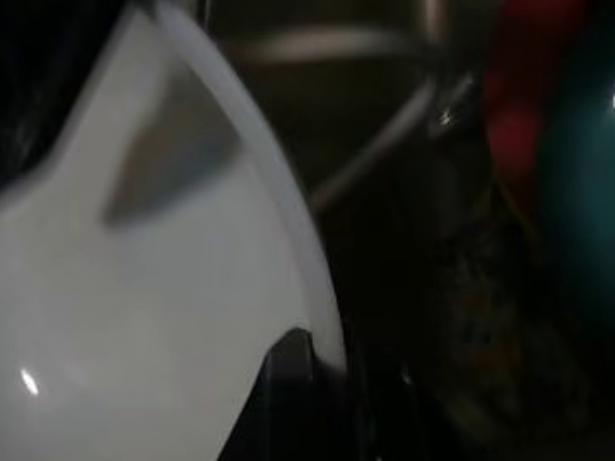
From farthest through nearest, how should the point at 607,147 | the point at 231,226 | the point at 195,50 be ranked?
the point at 607,147 > the point at 231,226 > the point at 195,50

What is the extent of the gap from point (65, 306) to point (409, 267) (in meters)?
0.254

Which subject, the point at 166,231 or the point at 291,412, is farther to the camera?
the point at 166,231

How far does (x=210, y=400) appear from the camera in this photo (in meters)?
0.142

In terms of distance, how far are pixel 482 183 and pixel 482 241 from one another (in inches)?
1.46

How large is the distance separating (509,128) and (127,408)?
0.867ft

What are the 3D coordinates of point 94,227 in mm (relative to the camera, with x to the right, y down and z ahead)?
(-47, -1, 152)

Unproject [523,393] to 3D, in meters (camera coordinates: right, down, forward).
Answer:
(0.105, 0.079, 0.342)

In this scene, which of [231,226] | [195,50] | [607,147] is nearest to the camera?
[195,50]

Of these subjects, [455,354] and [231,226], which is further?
[455,354]

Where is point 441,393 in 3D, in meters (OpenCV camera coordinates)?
(0.070, 0.085, 0.367)

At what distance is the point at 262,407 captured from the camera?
8.4 cm

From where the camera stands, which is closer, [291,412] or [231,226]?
[291,412]

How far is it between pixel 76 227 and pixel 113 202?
1.4 centimetres

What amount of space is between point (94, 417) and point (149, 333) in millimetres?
26

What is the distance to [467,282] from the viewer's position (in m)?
0.392

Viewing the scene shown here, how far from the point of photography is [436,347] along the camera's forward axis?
0.379 metres

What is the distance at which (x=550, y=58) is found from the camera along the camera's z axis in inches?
13.34

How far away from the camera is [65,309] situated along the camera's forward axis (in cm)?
16.2

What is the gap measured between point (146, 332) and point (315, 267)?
7.6 centimetres

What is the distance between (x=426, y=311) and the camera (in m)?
0.385

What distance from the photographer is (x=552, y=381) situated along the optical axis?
1.086ft

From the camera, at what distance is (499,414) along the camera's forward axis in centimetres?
34.8
